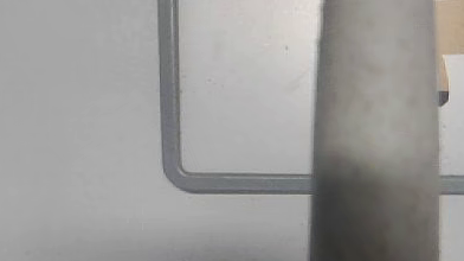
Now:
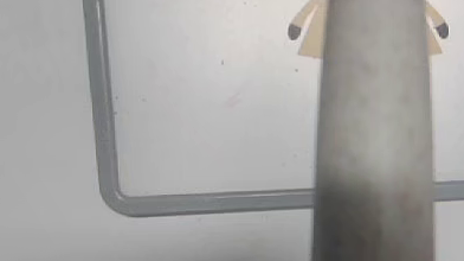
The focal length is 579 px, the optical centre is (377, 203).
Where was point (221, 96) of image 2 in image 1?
[283, 81]
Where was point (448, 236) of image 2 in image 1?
out of view
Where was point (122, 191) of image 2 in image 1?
[183, 167]
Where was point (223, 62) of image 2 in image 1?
[286, 48]
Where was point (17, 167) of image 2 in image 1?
[83, 138]
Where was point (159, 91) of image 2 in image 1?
[224, 73]
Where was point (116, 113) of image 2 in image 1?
[182, 91]
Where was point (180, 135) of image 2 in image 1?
[241, 116]
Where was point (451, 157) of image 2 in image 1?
out of view
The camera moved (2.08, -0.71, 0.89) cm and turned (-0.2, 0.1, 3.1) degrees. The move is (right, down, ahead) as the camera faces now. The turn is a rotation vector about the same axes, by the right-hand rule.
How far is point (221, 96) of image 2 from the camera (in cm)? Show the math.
Match in image 1: (283, 81)
Lens distortion: small
Without the rotation = (283, 81) rotated by (0.2, -0.1, -3.1) degrees = (275, 84)
Disparity in x = 275 − 221 = 54 px
Pixels from centre = 275 − 377 = -102 px
Depth = (focal length × move right − pixels from centre × move ahead) / disparity = (579 × 2.08 − (-102) × 0.89) / 54 = (1204.32 − (-90.78)) / 54 = 1295.1 / 54 = 24.0 cm
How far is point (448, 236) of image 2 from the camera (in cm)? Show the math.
Match in image 1: out of view, so can't triangulate
Depth by eye ≈ 26.2 cm
